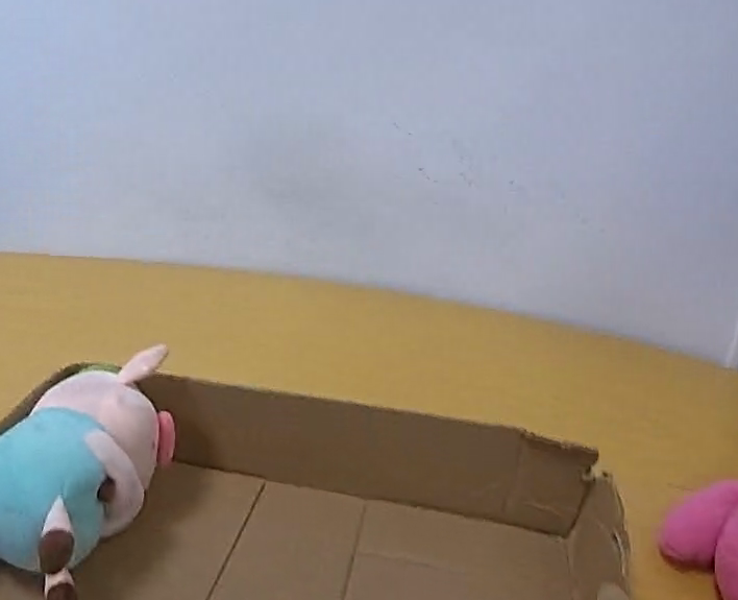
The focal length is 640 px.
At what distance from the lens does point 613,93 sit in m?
0.841

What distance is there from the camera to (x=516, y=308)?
0.963 meters

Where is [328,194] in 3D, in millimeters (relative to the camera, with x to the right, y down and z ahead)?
(-54, -154, 932)

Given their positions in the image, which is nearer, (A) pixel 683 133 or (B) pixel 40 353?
(B) pixel 40 353

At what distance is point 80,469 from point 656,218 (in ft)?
2.779

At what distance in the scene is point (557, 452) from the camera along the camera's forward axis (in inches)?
18.34

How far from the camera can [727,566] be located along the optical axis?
41.7 centimetres

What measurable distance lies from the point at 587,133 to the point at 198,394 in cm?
67.0

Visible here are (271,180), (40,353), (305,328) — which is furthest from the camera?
(271,180)

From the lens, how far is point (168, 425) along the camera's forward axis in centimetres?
44.2

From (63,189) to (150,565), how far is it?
2.501ft

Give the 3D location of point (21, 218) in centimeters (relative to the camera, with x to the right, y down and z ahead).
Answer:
(-57.5, -16.5, 98.0)

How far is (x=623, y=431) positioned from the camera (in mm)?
675

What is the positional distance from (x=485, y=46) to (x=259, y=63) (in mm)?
313

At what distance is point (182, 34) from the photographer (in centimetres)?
86.3

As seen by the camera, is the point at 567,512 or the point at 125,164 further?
the point at 125,164

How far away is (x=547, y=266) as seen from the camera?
935 millimetres

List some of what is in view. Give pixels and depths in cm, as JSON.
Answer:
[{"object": "soft pig toy", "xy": [77, 478], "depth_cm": 34.1}, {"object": "tabletop", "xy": [339, 335], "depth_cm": 78.9}]
